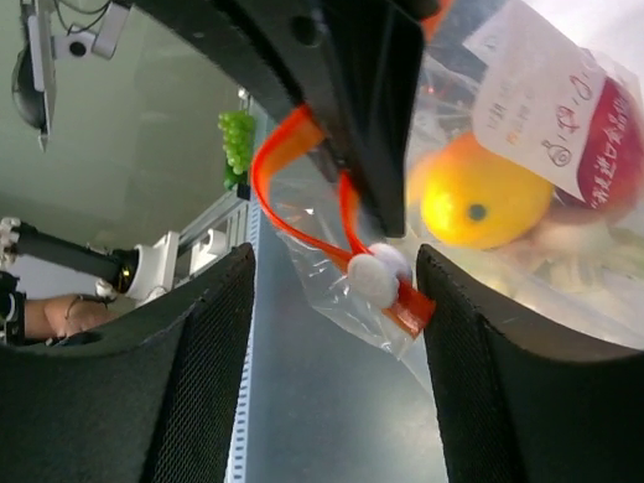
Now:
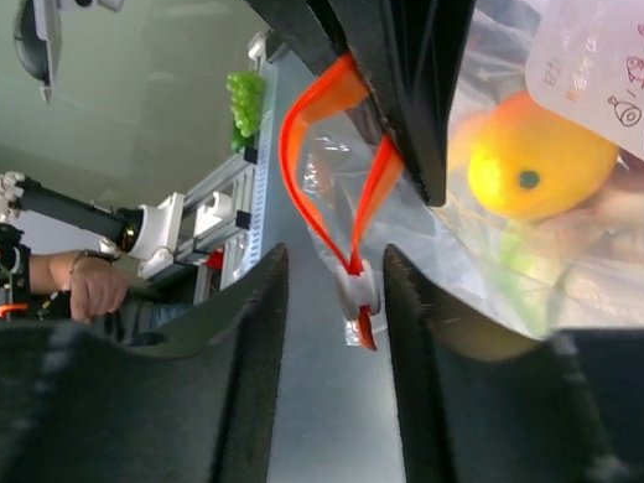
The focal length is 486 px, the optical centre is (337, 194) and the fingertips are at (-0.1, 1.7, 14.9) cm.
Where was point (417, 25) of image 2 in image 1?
[370, 75]
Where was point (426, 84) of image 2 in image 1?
[381, 125]
